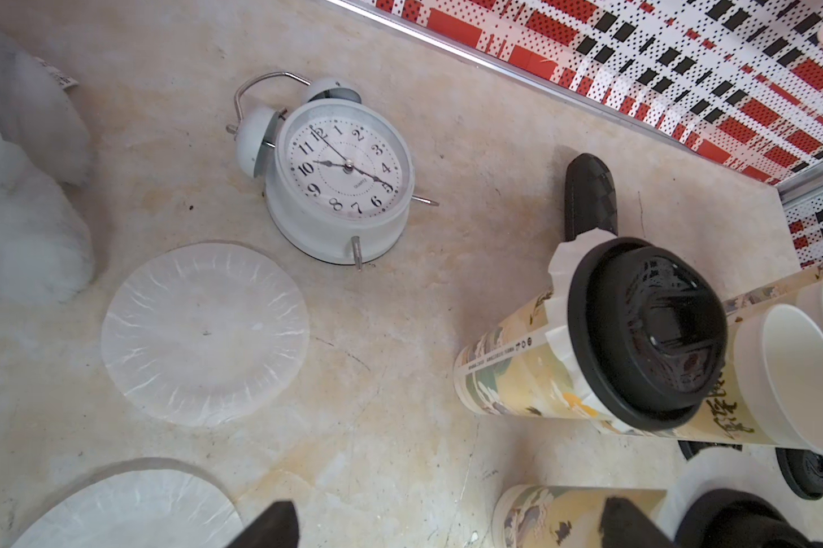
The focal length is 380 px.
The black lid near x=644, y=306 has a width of 7.9 centimetres.
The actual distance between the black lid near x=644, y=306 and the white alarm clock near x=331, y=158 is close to 23.7 centimetres.
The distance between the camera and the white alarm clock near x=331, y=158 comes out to 29.1 centimetres.
